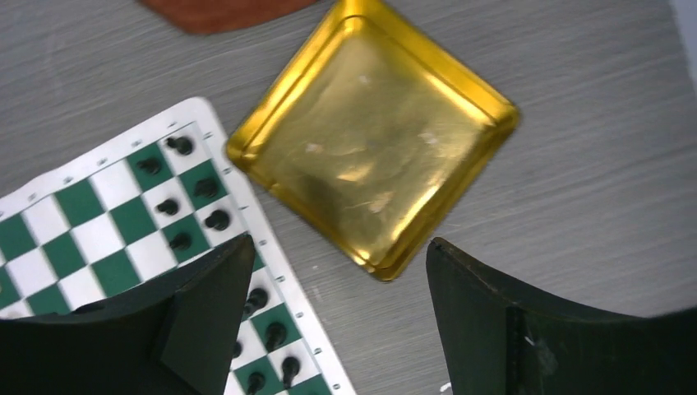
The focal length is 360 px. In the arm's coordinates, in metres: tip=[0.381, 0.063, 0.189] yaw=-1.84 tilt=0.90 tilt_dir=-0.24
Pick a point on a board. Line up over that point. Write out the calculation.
Board: at (88, 234)
Where the gripper would land: (347, 226)
Offset right in the picture ≈ -0.243 m
Offset up in the picture ≈ -0.007 m
Picture right, in the arm's axes = (cos(yaw), sin(yaw)) = (cos(-1.84), sin(-1.84)) = (-0.266, -0.964)
Picture up, in the arm's axes = (-sin(yaw), cos(yaw)) = (0.964, -0.266)
Move = offset right · picture right + offset up · picture up = -0.243 · (-0.266, -0.964) + (-0.007) · (0.964, -0.266) = (0.058, 0.236) m
Goal = tip + move = (0.381, 0.063) + (0.058, 0.236) = (0.439, 0.299) m
Distance to move = √(0.058² + 0.236²) = 0.243 m
Lined up before moving (within 0.02 m)? 0.243 ≥ 0.02, so no
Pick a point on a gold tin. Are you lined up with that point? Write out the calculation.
Gold tin: at (371, 135)
Where the gripper would land: (347, 226)
Offset right in the picture ≈ 0.021 m
Offset up in the picture ≈ 0.082 m
Picture right, in the arm's axes = (cos(yaw), sin(yaw)) = (cos(-1.84), sin(-1.84)) = (-0.266, -0.964)
Picture up, in the arm's axes = (-sin(yaw), cos(yaw)) = (0.964, -0.266)
Move = offset right · picture right + offset up · picture up = 0.021 · (-0.266, -0.964) + 0.082 · (0.964, -0.266) = (0.073, -0.042) m
Goal = tip + move = (0.381, 0.063) + (0.073, -0.042) = (0.454, 0.021) m
Distance to move = √(0.073² + (-0.042)²) = 0.084 m
Lined up (within 0.02 m)? 0.084 ≥ 0.02, so no
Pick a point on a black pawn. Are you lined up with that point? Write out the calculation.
Black pawn: at (291, 364)
Where the gripper would land: (347, 226)
Offset right in the picture ≈ -0.053 m
Offset up in the picture ≈ -0.127 m
Picture right, in the arm's axes = (cos(yaw), sin(yaw)) = (cos(-1.84), sin(-1.84)) = (-0.266, -0.964)
Picture up, in the arm's axes = (-sin(yaw), cos(yaw)) = (0.964, -0.266)
Move = offset right · picture right + offset up · picture up = -0.053 · (-0.266, -0.964) + (-0.127) · (0.964, -0.266) = (-0.108, 0.085) m
Goal = tip + move = (0.381, 0.063) + (-0.108, 0.085) = (0.273, 0.148) m
Distance to move = √((-0.108)² + 0.085²) = 0.137 m
Lined up (within 0.02 m)? 0.137 ≥ 0.02, so no
